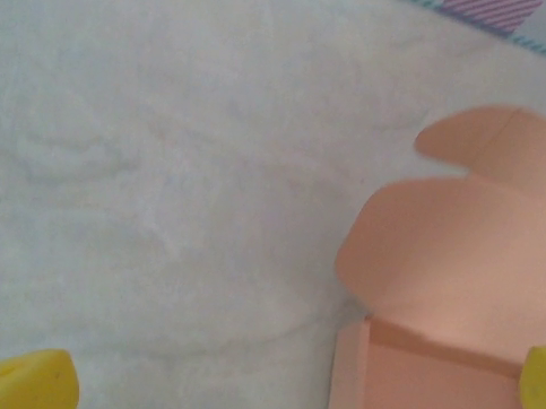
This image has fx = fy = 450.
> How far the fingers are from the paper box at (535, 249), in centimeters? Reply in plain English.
About 18.4cm straight-line.
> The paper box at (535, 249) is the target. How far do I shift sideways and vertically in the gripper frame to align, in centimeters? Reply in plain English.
Go 12.4cm right and 4.8cm down.
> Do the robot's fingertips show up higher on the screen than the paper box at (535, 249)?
No.
